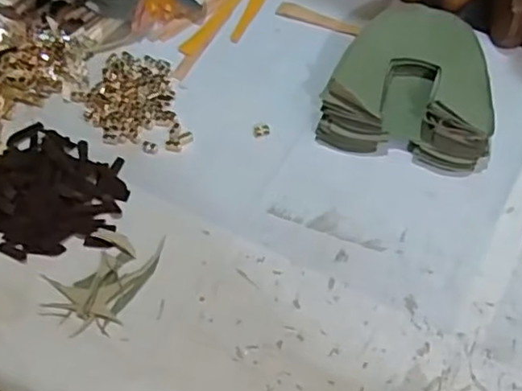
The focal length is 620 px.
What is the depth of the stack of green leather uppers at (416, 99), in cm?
65.2
